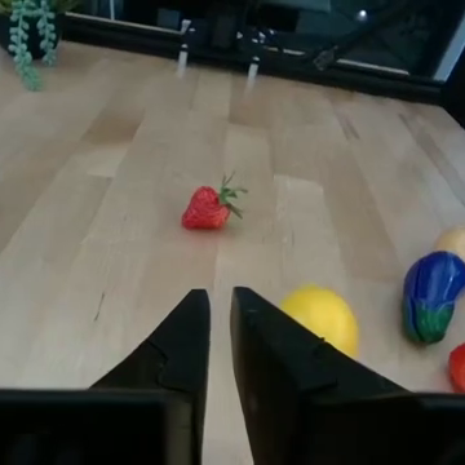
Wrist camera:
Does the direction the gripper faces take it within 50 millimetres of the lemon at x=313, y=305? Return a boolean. False
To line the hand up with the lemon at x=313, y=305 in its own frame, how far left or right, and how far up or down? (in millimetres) The alignment correction needed for the lemon at x=313, y=305 in the tool frame is 62 millimetres to the right and 53 millimetres down.
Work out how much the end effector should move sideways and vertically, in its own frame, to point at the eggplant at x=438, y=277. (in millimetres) Go 157 millimetres to the right and 59 millimetres down.
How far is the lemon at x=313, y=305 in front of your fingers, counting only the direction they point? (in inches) Roughly 3.8 inches ahead of the tips.
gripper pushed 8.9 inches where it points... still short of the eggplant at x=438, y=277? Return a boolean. False
